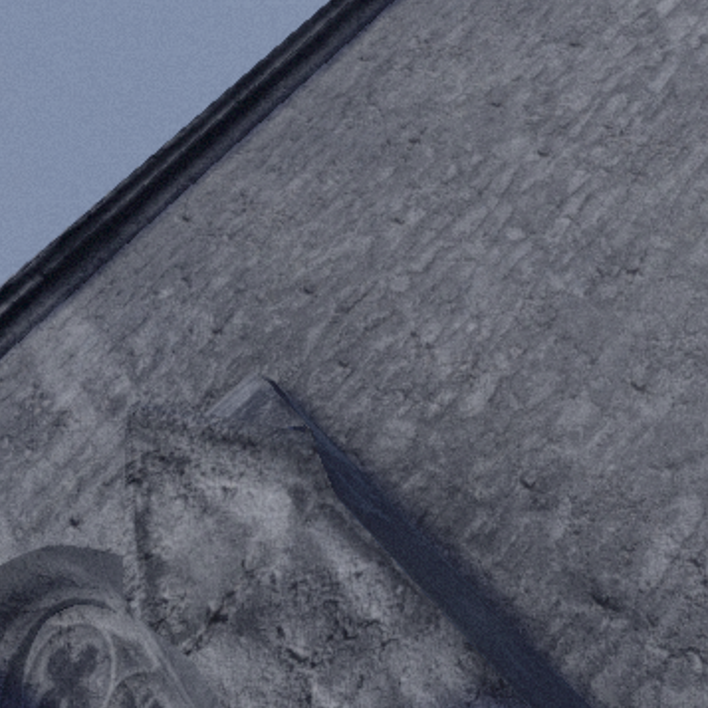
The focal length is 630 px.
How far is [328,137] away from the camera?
4.07 meters

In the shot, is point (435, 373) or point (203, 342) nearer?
point (435, 373)

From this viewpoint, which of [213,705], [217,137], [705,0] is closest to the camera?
[213,705]

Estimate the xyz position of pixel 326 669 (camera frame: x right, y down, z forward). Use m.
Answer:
(-0.05, 0.73, 1.63)

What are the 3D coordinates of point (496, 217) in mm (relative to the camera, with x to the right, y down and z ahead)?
(790, -761, 3348)

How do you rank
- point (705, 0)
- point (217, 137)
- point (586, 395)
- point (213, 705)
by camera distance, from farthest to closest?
1. point (217, 137)
2. point (705, 0)
3. point (213, 705)
4. point (586, 395)

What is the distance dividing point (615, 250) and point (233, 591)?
2.30m

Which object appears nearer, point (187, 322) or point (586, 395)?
point (586, 395)

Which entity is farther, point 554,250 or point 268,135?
point 268,135

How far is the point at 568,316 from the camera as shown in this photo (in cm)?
297

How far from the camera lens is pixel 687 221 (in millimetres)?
2909

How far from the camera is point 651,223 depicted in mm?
2980

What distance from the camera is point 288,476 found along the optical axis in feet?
6.14

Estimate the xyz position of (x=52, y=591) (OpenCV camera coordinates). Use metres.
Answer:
(-1.48, 1.17, 3.71)

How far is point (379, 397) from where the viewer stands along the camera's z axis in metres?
3.20

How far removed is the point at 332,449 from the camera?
9.14 feet

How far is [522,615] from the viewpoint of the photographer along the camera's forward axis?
258 centimetres

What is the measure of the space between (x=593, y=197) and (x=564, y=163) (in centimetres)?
30

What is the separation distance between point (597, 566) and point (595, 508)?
219mm

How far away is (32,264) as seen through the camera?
4.19 m

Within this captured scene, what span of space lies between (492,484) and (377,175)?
1.98m

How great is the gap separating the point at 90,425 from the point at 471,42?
10.7 ft

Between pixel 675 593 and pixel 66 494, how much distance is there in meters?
2.97
